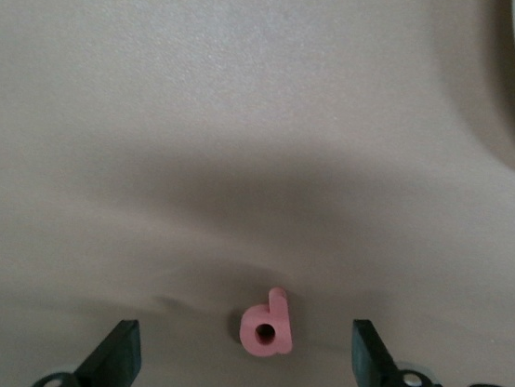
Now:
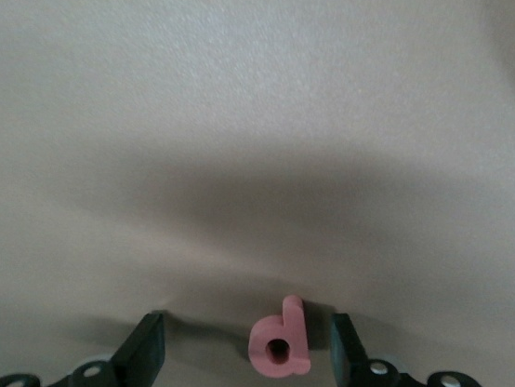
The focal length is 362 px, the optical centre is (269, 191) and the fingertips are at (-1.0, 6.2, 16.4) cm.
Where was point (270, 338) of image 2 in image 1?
[258, 323]
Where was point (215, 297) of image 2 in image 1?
[207, 282]
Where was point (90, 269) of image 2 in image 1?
[93, 256]
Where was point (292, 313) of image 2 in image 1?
[277, 303]
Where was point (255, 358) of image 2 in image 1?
[245, 340]
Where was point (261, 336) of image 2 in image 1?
[250, 322]
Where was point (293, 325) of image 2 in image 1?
[278, 312]
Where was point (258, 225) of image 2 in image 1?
[249, 220]
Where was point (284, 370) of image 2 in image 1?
[270, 350]
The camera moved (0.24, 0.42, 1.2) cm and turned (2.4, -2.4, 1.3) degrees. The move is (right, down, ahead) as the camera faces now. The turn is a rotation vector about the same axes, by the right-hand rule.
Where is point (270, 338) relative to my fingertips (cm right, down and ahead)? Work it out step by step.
Match in image 1: (258, 323)
Lens distortion: small
Corrected for the turn = (258, 323) rotated by (-2.4, 2.4, -1.3) degrees = (276, 340)
Shift in x = 276 - 270 = 6 px, too small to triangulate
Estimated depth ≈ 14.7 cm
Right of the camera = (x - centre x) * depth / focal length = (270 - 269) * 14.7 / 362 = 0.0 cm
Down from the camera = (y - centre y) * depth / focal length = (338 - 191) * 14.7 / 362 = 6.0 cm
Offset = (right, down, depth) - fingertips = (0.0, 6.0, 14.7) - (-1.0, 6.2, 16.4) = (1.0, -0.2, -1.7) cm
Between the fingers? yes
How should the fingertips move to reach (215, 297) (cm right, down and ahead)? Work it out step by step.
Match in image 1: (207, 282)
Lens distortion: small
Corrected for the turn = (207, 282) rotated by (-2.4, 2.4, -1.3) degrees = (224, 299)
Shift in x = 224 - 215 = 9 px, too small to triangulate
Estimated depth ≈ 15.2 cm
Right of the camera = (x - centre x) * depth / focal length = (215 - 269) * 15.2 / 362 = -2.3 cm
Down from the camera = (y - centre y) * depth / focal length = (297 - 191) * 15.2 / 362 = 4.5 cm
Offset = (right, down, depth) - fingertips = (-2.3, 4.5, 15.2) - (-1.0, 6.2, 16.4) = (-1.3, -1.7, -1.2) cm
Between the fingers? no
